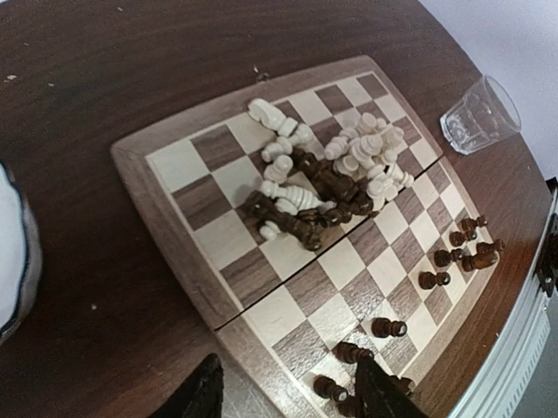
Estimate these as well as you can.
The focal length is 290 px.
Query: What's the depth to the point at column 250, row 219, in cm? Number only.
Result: 19.4
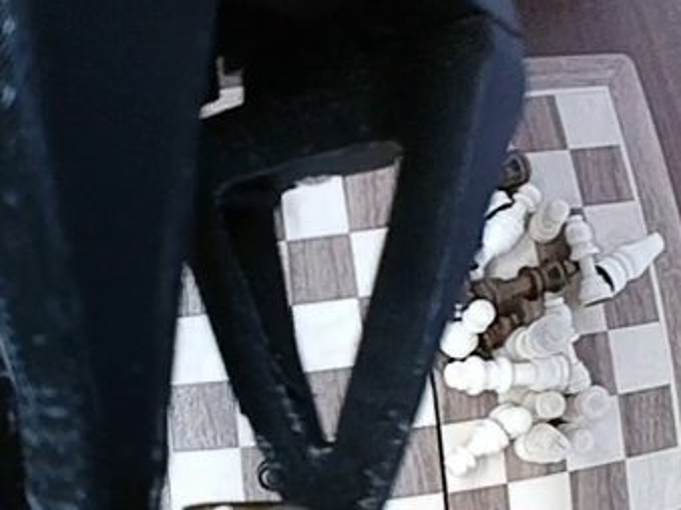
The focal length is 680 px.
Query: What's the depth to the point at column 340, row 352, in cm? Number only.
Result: 30.3
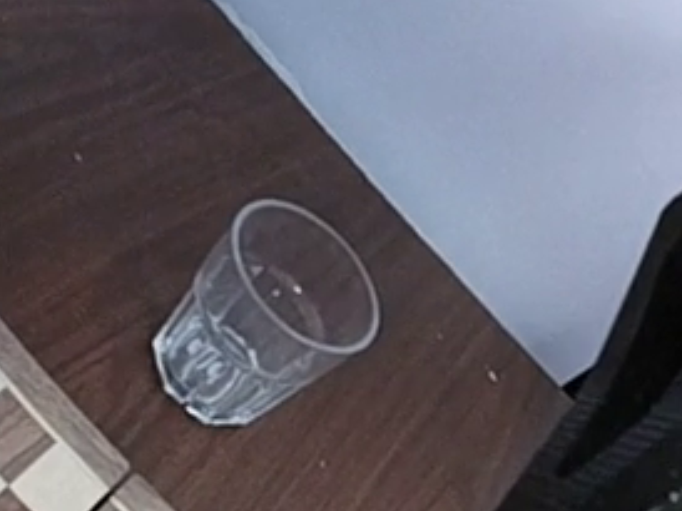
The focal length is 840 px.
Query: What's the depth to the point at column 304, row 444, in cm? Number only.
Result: 44.6
